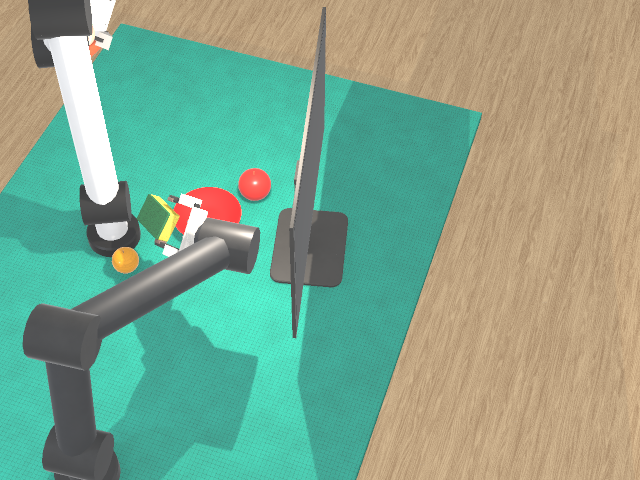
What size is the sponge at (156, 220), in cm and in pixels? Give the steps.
Actual size ≈ 7.7 cm
Endpoints: (150, 233), (165, 202)
Apparent size = √((165 − 150)² + (233 − 202)²) = 34 px
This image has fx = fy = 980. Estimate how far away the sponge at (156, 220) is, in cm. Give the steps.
Distance = focal length × actual size ÷ apparent size = 980 × 7.7 ÷ 34 = 221.9 cm
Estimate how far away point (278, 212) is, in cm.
241.6
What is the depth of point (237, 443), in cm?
204.6
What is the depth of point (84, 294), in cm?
226.7
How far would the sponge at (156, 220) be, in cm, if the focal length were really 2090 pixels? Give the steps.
Distance = focal length × actual size ÷ apparent size = 2090 × 7.7 ÷ 34 = 473.3 cm
